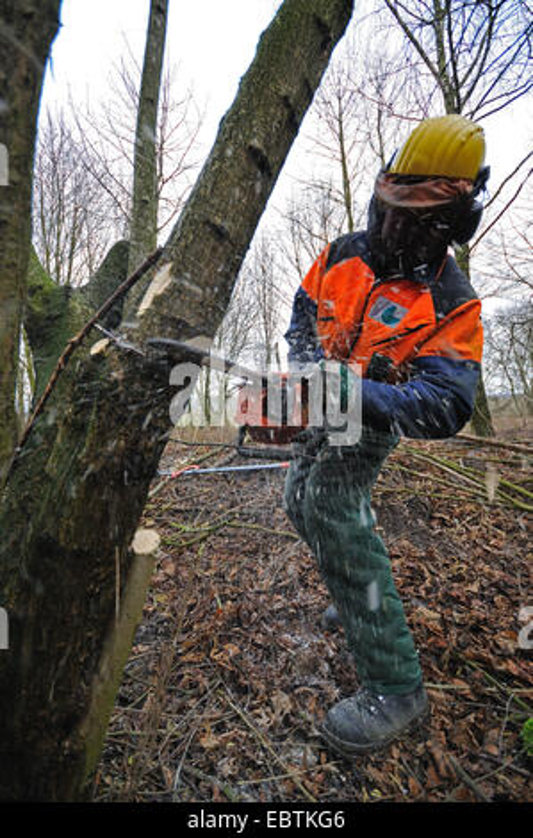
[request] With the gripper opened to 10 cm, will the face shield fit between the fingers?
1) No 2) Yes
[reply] 1
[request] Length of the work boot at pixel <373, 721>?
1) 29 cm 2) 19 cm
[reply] 1
